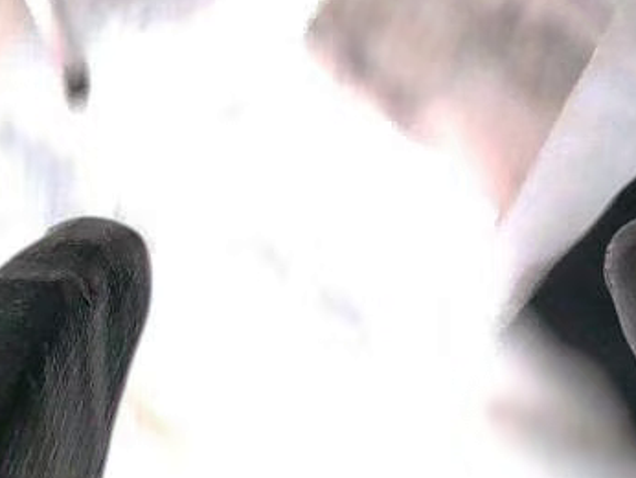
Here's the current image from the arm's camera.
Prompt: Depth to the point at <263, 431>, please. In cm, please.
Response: Around 70 cm.

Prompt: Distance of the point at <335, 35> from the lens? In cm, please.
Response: The camera is 83 cm from the point at <335, 35>.

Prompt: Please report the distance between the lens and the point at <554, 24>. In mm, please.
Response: About 827 mm from the camera.

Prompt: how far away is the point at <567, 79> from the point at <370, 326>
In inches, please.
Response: The distance is about 14 in.

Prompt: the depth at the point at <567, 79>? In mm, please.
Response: About 805 mm from the camera.

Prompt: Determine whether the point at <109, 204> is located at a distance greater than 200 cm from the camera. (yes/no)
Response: No.

